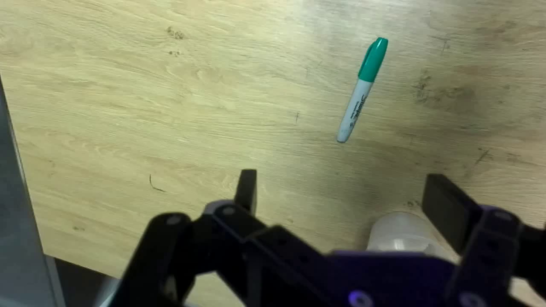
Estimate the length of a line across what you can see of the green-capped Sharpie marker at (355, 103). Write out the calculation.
Actual size ≈ 14.1 cm
Endpoints: (341, 142), (381, 37)
Apparent size = sqrt((381 - 341)^2 + (142 - 37)^2) = 112 px
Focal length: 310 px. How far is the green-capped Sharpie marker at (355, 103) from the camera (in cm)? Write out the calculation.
Distance from the camera = focal length * actual size / apparent size = 310 * 14.1 / 112 = 39.0 cm
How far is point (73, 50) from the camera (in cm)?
48.1
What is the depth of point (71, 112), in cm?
53.1
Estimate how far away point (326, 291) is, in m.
0.071
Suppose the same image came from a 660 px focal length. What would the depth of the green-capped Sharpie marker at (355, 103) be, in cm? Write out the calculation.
Distance from the camera = focal length * actual size / apparent size = 660 * 14.1 / 112 = 83.1 cm
